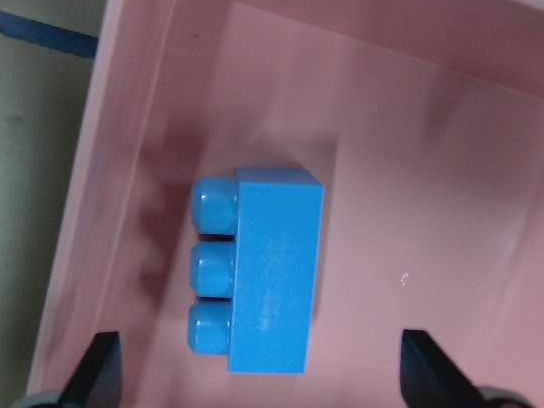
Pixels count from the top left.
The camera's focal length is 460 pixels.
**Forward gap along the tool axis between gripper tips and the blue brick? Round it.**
5 cm.

